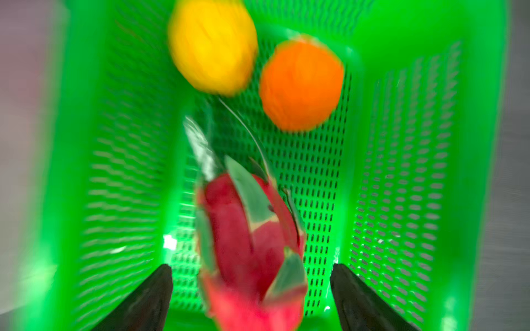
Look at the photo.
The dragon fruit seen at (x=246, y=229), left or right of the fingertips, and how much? Left: 0.8 cm
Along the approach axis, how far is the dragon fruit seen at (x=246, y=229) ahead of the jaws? 3.0 cm
